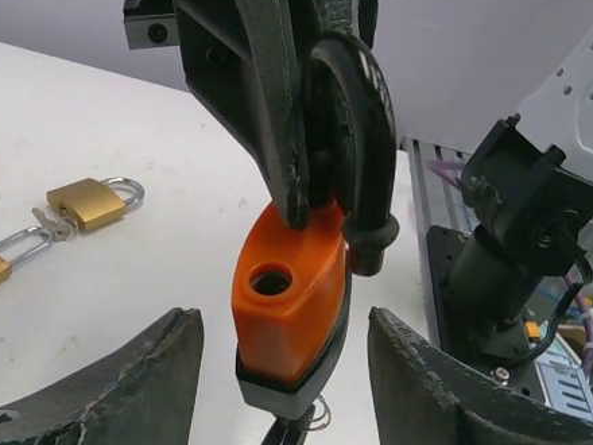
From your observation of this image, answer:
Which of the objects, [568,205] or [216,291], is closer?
[568,205]

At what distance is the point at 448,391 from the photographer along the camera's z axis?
8.5 cm

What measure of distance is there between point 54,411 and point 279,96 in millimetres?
71

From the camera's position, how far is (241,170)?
20.61 inches

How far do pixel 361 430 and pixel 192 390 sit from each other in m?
0.20

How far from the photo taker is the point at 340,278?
0.12 m

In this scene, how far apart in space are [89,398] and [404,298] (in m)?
0.37

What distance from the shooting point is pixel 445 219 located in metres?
0.55

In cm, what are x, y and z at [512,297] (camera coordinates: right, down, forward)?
(16.1, 5.6, 39.5)

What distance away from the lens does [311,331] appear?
11.5 cm

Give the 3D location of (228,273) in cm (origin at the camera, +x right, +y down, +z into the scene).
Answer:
(-5.2, 3.9, 39.9)

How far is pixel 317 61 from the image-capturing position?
0.342ft

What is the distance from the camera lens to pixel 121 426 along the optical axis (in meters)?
0.08

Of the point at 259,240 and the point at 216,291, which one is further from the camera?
the point at 216,291

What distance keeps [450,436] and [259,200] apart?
421 millimetres

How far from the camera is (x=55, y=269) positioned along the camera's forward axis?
359 millimetres

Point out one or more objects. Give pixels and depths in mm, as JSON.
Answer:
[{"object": "black shackle", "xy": [356, 130], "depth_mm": 89}]

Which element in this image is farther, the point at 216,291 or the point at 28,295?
the point at 216,291
